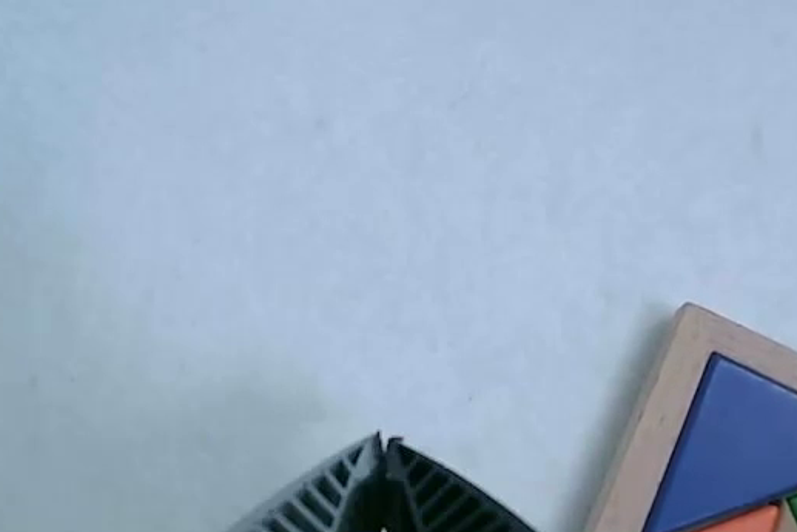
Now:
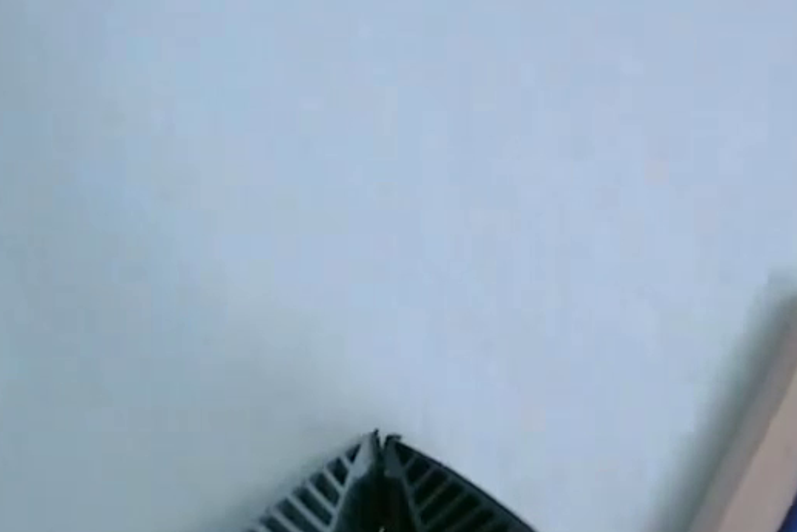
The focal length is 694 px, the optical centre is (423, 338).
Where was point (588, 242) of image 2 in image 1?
[508, 287]
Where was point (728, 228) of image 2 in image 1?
[608, 273]
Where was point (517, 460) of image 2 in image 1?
[465, 444]
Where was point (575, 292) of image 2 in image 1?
[501, 322]
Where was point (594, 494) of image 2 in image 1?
[525, 467]
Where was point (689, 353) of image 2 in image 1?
[588, 361]
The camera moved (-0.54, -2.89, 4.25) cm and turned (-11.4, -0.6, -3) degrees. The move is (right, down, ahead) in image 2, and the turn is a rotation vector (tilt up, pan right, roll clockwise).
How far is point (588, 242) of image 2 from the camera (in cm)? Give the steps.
In image 1: (508, 287)
Lens distortion: small
Corrected for the turn = (508, 287) rotated by (11.4, 0.6, 3) degrees = (525, 149)
Parallax in y = 149 - 242 = -93 px
Pixels from centre = 149 - 338 = -189 px
Depth = (focal length × move down - pixels from centre × move ahead) / parallax = (694 × (-2.89) - (-189) × 4.25) / (-93) = (-2005.66 - (-803.25)) / (-93) = -1202.41 / (-93) = 12.9 cm
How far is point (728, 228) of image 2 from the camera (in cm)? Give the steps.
In image 1: (608, 273)
Lens distortion: small
Corrected for the turn = (608, 273) rotated by (11.4, 0.6, 3) degrees = (630, 139)
Parallax in x = 630 - 728 = -98 px
Pixels from centre = 630 - 423 = 207 px
Depth = (focal length × move right - pixels from centre × move ahead) / parallax = (694 × (-0.54) - 207 × 4.25) / (-98) = (-374.76 - 879.75) / (-98) = -1254.51 / (-98) = 12.8 cm
